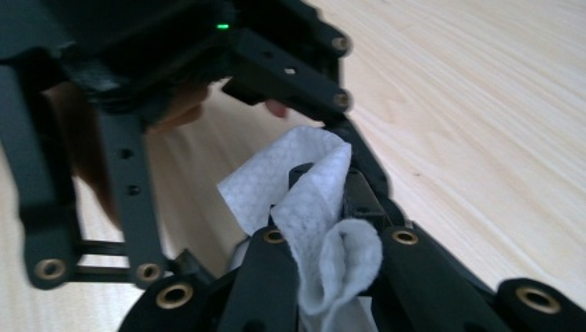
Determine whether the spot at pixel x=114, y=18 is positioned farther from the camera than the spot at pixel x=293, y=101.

No.

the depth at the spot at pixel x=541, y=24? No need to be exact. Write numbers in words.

Twenty-seven centimetres.

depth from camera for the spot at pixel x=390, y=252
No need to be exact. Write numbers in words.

Eight centimetres.

